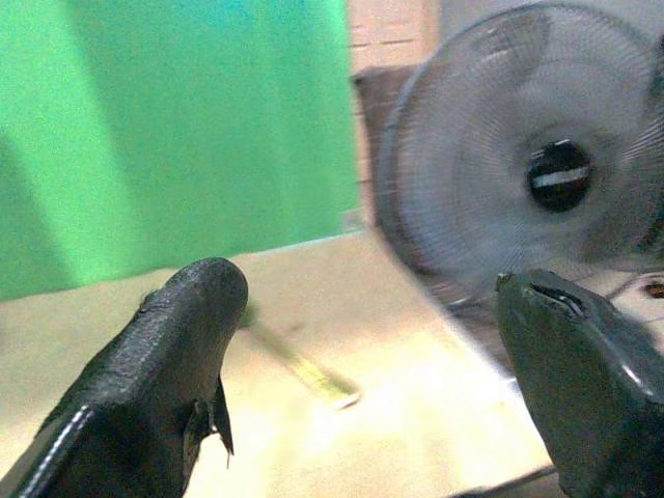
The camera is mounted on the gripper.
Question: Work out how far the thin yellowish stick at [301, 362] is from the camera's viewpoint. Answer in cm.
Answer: 32.7 cm

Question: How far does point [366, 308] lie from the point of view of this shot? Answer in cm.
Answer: 38.2 cm

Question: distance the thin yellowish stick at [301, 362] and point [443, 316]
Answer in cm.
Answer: 12.7 cm

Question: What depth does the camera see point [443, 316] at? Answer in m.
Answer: 0.361 m

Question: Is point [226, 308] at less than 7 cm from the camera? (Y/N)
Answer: N

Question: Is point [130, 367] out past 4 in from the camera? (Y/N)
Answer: N

